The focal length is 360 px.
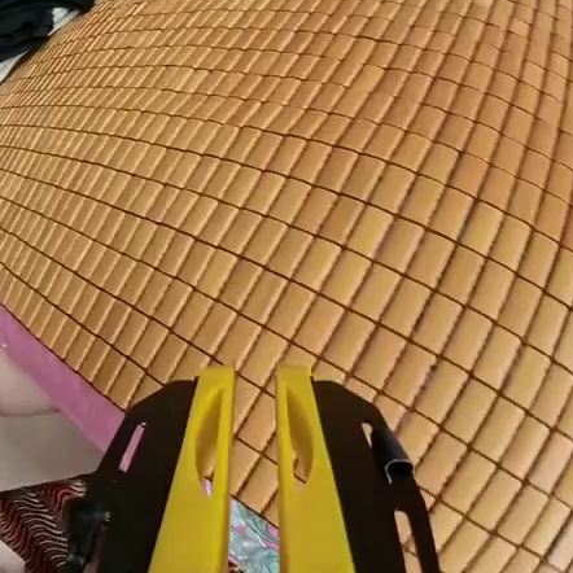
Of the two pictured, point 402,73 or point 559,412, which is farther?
point 402,73

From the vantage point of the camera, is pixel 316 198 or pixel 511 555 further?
pixel 316 198

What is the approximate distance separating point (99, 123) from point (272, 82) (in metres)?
0.201

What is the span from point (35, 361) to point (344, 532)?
13.71 inches

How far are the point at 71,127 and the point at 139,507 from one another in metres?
0.463

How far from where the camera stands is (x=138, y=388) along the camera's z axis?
24.5 cm

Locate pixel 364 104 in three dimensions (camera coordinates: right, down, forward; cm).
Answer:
(6.3, -14.7, 27.7)

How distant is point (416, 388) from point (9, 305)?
391mm

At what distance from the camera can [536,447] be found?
16.8 cm

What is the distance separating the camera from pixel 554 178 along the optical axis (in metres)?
0.215

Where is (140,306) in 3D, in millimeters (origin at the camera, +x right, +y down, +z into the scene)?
(-111, 12, 266)

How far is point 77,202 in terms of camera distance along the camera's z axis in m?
0.330

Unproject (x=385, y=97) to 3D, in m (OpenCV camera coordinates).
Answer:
(0.079, -0.151, 0.272)

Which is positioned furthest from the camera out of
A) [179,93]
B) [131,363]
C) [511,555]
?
[179,93]

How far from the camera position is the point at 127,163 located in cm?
32.5

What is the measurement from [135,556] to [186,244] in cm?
24.1

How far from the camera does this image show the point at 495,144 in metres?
0.236

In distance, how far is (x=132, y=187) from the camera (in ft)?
1.020

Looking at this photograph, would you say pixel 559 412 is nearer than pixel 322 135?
Yes

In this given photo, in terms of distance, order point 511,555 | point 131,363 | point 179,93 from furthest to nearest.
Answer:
1. point 179,93
2. point 131,363
3. point 511,555

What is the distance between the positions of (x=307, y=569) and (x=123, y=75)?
50.2cm

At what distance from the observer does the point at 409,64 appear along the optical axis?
0.917 ft

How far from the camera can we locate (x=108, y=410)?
0.247 m
